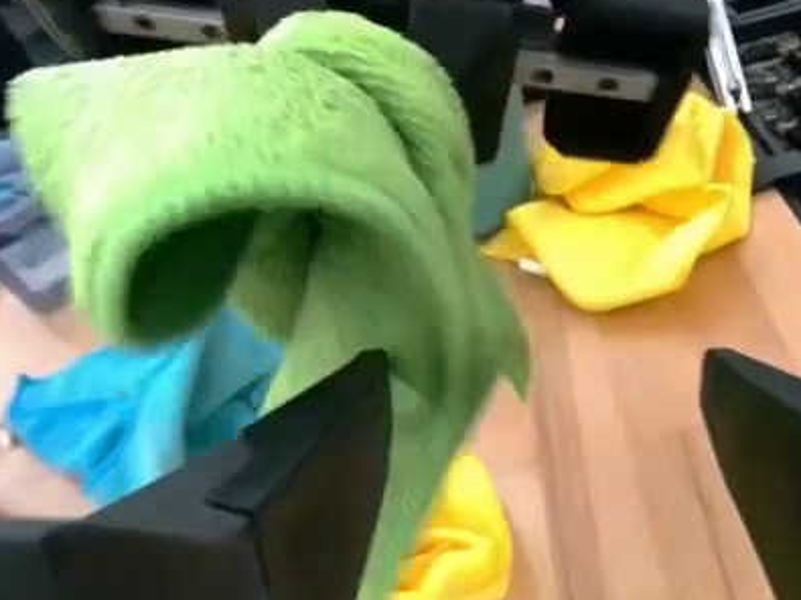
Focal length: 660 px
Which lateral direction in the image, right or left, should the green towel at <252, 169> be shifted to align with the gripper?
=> right
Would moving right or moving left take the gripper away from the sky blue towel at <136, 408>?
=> right
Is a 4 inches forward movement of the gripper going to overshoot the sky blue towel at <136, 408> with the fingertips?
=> no
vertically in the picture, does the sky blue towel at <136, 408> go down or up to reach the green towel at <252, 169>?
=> up
